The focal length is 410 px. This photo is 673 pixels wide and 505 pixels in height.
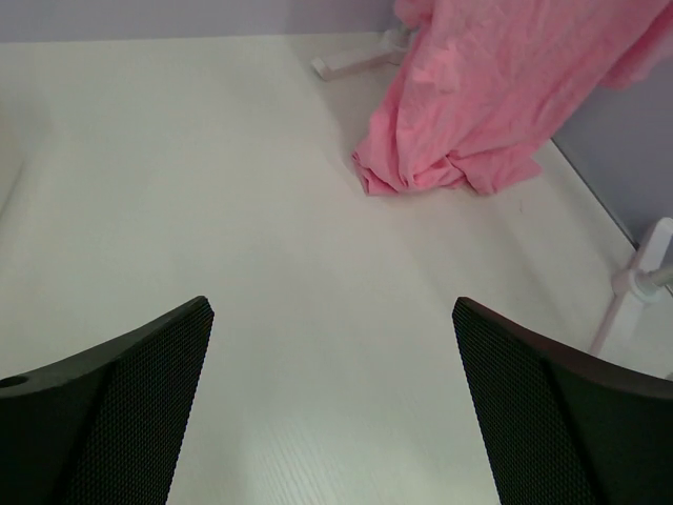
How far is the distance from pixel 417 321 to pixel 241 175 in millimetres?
277

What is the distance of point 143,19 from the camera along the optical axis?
1.778 ft

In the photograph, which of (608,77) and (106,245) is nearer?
(106,245)

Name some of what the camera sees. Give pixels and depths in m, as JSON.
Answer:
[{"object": "table", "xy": [447, 237], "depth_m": 0.555}]

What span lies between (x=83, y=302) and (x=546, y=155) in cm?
72.3

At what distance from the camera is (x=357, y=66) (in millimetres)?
651

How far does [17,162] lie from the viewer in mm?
407

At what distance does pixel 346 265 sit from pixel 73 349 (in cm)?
28.6

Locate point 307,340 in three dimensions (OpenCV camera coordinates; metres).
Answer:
(-0.032, 0.088, 0.431)

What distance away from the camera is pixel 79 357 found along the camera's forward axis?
9.2 cm

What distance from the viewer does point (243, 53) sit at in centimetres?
60.9

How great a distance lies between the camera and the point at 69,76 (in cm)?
50.1

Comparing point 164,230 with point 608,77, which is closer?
point 164,230

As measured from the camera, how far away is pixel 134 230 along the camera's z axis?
431mm

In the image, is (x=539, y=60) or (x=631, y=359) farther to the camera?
(x=631, y=359)

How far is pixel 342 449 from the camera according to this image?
1.278 ft

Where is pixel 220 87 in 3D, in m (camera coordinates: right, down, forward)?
(-0.163, -0.233, 0.563)

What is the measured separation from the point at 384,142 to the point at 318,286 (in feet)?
0.645
